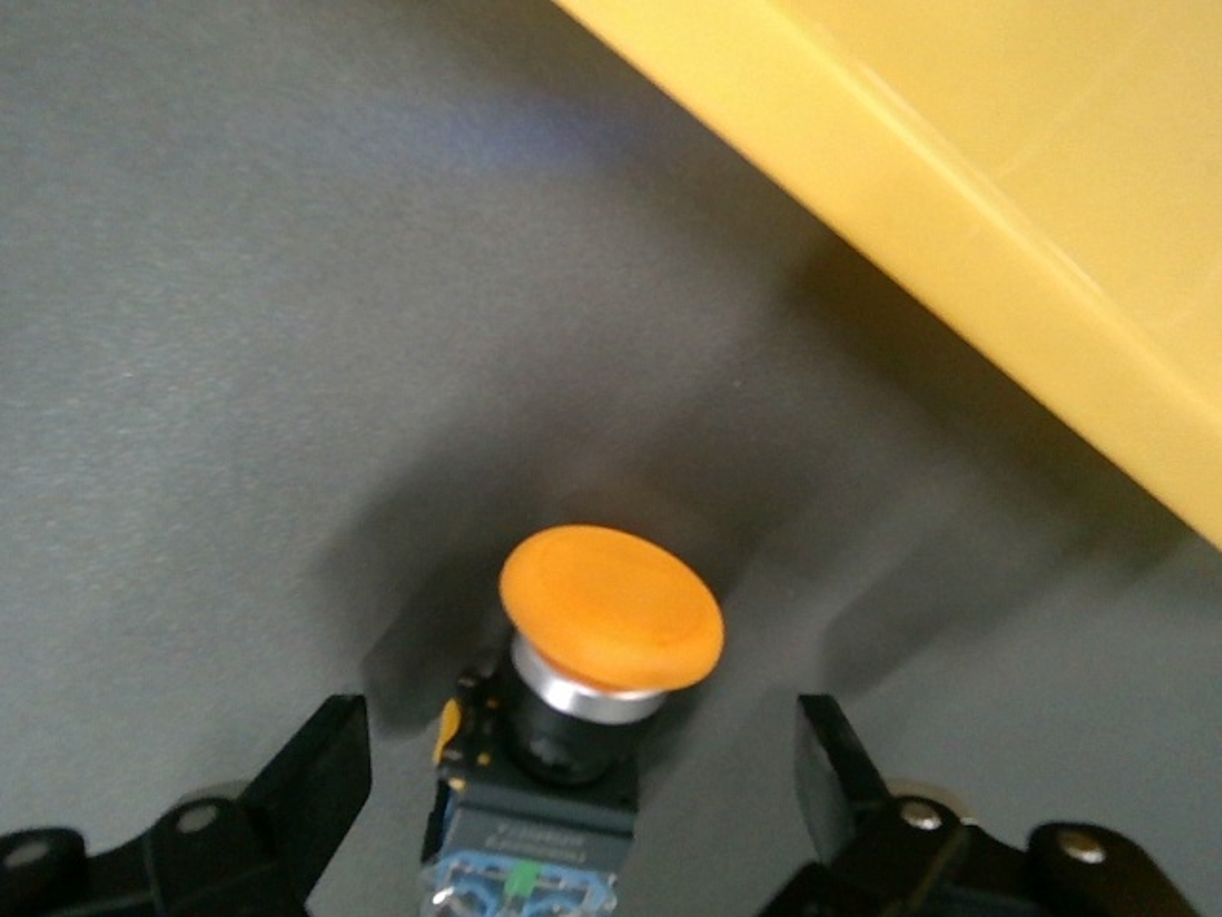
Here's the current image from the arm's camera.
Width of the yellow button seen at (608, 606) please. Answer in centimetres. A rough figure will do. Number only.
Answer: 4
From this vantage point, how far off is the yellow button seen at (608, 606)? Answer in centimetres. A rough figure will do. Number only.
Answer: 12
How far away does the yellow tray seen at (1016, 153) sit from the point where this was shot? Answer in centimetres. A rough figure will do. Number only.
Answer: 12
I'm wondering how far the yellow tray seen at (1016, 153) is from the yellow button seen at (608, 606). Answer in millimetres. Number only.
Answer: 101
